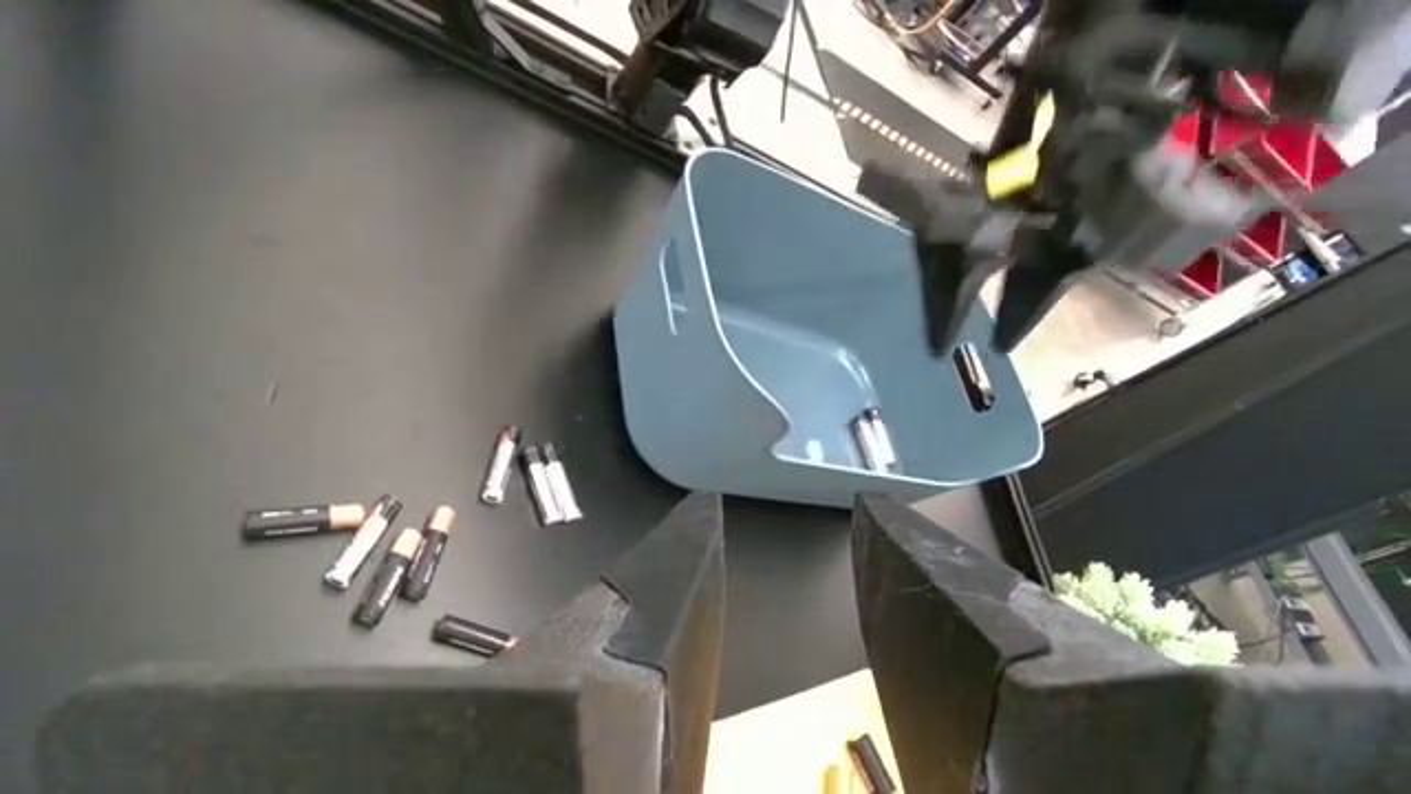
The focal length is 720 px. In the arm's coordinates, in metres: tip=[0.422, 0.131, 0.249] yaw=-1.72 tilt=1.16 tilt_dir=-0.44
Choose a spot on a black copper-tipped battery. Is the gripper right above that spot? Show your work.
Black copper-tipped battery: at (457, 631)
Spot straight below the gripper: below the picture
Gap right in the picture ≈ 0.009 m
Gap up in the picture ≈ 0.069 m
Picture right, in the arm's axes = (cos(yaw), sin(yaw)) = (cos(-1.72), sin(-1.72)) = (-0.149, -0.989)
Picture up, in the arm's axes = (-sin(yaw), cos(yaw)) = (0.989, -0.149)
Move = gap right × picture right + gap up × picture up = 0.009 × (-0.149, -0.989) + 0.069 × (0.989, -0.149) = (0.067, -0.019) m
Goal = tip + move = (0.422, 0.131) + (0.067, -0.019) = (0.489, 0.112) m
Length of the move = √(0.067² + (-0.019)²) = 0.070 m
Lined up (within 0.02 m)? 0.070 ≥ 0.02, so no
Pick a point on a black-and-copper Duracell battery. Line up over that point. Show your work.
Black-and-copper Duracell battery: at (384, 585)
Spot straight below the gripper: below the picture
Gap right in the picture ≈ -0.026 m
Gap up in the picture ≈ 0.080 m
Picture right, in the arm's axes = (cos(yaw), sin(yaw)) = (cos(-1.72), sin(-1.72)) = (-0.149, -0.989)
Picture up, in the arm's axes = (-sin(yaw), cos(yaw)) = (0.989, -0.149)
Move = gap right × picture right + gap up × picture up = -0.026 × (-0.149, -0.989) + 0.080 × (0.989, -0.149) = (0.083, 0.014) m
Goal = tip + move = (0.422, 0.131) + (0.083, 0.014) = (0.505, 0.145) m
Length of the move = √(0.083² + 0.014²) = 0.084 m
Already lined up (within 0.02 m)? 0.084 ≥ 0.02, so no
